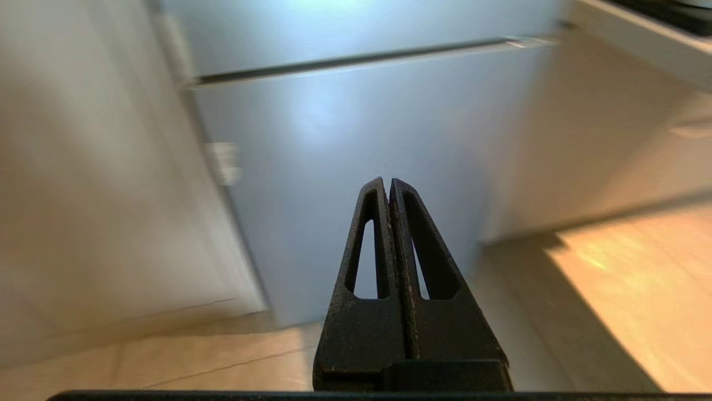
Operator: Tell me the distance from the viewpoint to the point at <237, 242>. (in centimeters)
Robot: The z-distance from the camera to the point at <237, 242> is 91.2 centimeters.
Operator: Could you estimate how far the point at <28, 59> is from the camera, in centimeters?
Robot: Seen from the camera, the point at <28, 59> lies at a depth of 53.5 centimeters.
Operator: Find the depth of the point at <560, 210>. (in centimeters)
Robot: Measured from the camera, the point at <560, 210> is 115.1 centimeters away.
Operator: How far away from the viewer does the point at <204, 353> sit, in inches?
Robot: Relative to the camera, the point at <204, 353> sits at a depth of 42.0 inches.
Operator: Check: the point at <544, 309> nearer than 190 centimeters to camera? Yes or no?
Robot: yes
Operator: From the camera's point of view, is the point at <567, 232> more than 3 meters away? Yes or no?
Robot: no
